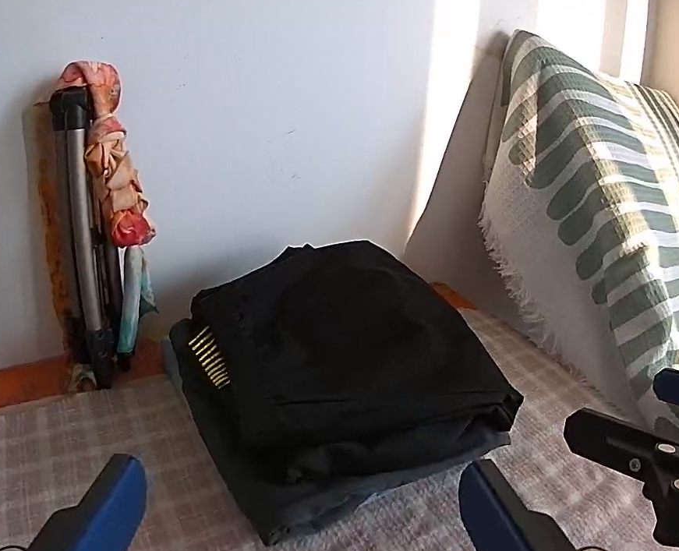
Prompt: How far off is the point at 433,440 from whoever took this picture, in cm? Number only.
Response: 33.7

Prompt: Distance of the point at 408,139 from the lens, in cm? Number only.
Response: 61.9

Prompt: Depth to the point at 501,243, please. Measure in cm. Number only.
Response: 63.6

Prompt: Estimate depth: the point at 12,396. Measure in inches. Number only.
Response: 16.4

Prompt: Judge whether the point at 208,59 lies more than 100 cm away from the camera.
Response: No.

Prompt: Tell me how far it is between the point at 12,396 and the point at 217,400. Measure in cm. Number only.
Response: 25.4

